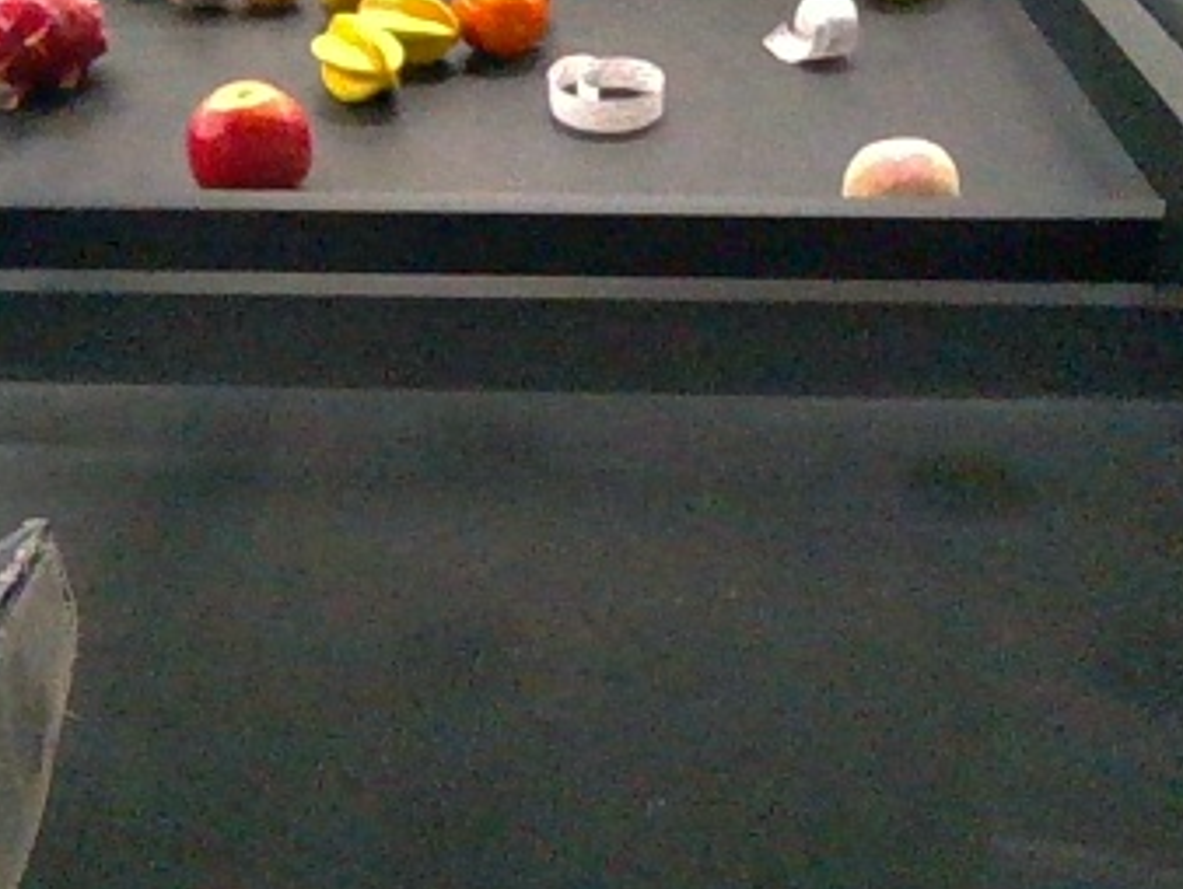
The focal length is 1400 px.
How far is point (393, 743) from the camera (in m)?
0.633
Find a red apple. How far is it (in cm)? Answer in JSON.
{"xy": [250, 138], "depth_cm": 103.0}
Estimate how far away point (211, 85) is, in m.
1.238
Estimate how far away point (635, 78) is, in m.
1.178
